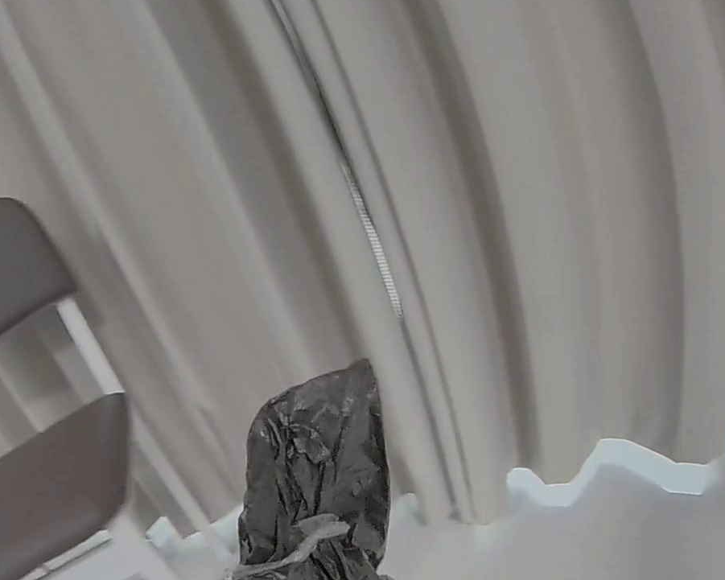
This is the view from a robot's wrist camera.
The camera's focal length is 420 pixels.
The distance between the camera and the surface at (553, 475) comes out to 25 inches.
The direct distance between the surface at (565, 233) and the surface at (52, 471) works out to 27 inches.
From the look of it, the surface at (52, 471) is 13 inches from the camera.
Looking at the surface at (599, 556) and the surface at (22, 565), the camera sits closer to the surface at (22, 565).
From the viewpoint of this photo, the surface at (500, 456) is 24 inches away.
